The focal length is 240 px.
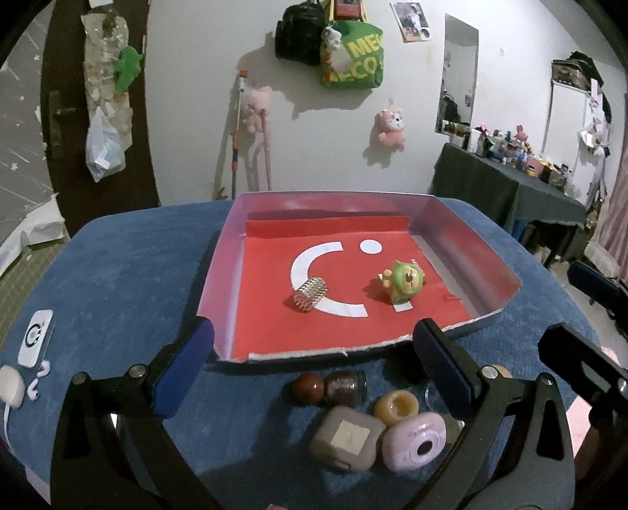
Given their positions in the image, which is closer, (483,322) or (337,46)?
(483,322)

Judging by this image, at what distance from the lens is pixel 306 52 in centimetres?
87.0

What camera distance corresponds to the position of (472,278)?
10.94 inches

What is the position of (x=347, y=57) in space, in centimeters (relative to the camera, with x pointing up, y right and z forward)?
(90.9, 17.0, 86.3)

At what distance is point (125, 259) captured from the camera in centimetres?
29.8

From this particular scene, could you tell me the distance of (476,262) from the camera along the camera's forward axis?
0.270 meters

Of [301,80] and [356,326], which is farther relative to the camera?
[301,80]

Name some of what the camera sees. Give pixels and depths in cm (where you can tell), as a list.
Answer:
- silver spiked roller (310,294): 24.2 cm
- dark side table (506,188): 83.7 cm
- yellow ring (395,408)
- red-capped jar (328,387): 16.2 cm
- grey square case (347,438): 13.1 cm
- shallow box (220,251): 22.6 cm

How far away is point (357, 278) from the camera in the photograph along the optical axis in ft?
0.973

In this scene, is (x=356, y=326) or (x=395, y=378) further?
(x=356, y=326)

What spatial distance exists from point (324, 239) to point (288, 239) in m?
0.053

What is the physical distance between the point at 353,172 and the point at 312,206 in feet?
3.801

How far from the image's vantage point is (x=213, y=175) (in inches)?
51.95

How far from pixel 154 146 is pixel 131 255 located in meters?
1.245

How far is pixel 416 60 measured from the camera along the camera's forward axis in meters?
0.983

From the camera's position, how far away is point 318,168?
136.7 cm

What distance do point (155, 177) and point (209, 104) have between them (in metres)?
0.578

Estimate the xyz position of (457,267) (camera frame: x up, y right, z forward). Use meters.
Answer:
(-0.025, 0.215, 0.310)
